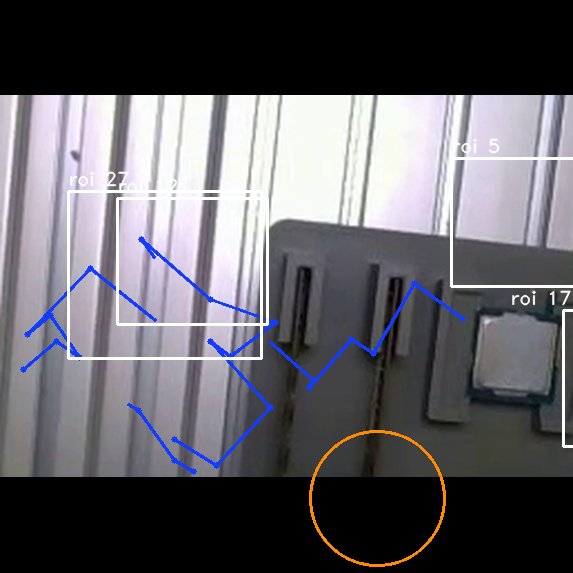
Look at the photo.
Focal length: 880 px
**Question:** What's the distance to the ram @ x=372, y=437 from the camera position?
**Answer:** 35.8 centimeters.

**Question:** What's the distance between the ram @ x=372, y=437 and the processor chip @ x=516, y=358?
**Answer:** 6.6 centimeters.

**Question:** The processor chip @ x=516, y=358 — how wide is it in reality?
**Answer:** 3.3 centimeters.

